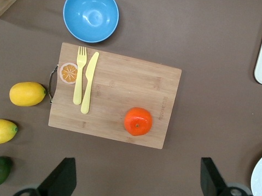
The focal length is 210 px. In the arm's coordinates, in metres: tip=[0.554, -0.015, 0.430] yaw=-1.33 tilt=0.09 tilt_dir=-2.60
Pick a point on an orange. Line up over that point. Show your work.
Orange: at (137, 122)
Going straight down, the gripper lands at: (144, 78)
Gap right in the image ≈ -0.019 m
Gap up in the image ≈ -0.103 m
Image right, in the arm's axes = (cos(yaw), sin(yaw)) = (cos(-1.33), sin(-1.33)) = (0.238, -0.971)
Image up, in the arm's axes = (-sin(yaw), cos(yaw)) = (0.971, 0.238)
Move = gap right * image right + gap up * image up = -0.019 * (0.238, -0.971) + (-0.103) * (0.971, 0.238) = (-0.105, -0.006) m
Target = tip + move = (0.554, -0.015) + (-0.105, -0.006) = (0.449, -0.021) m
Length of the move = sqrt((-0.105)^2 + (-0.006)^2) = 0.105 m
Lined up before the move (within 0.02 m)? 0.105 >= 0.02, so no
